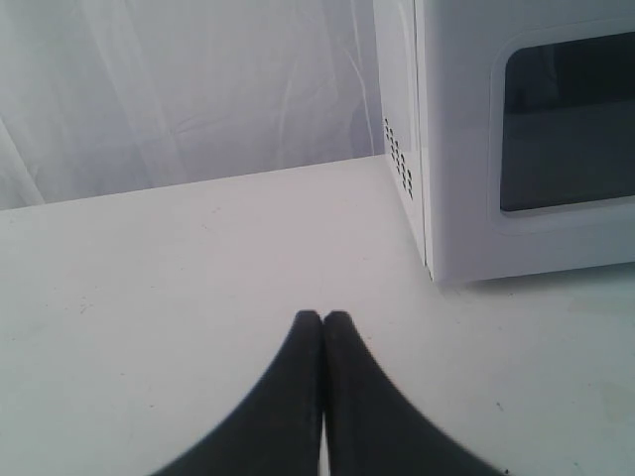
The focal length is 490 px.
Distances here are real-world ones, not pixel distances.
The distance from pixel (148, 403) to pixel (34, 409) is 9.6 cm.
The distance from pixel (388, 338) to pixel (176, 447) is 16.5 cm.
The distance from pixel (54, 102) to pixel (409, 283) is 50.9 cm.
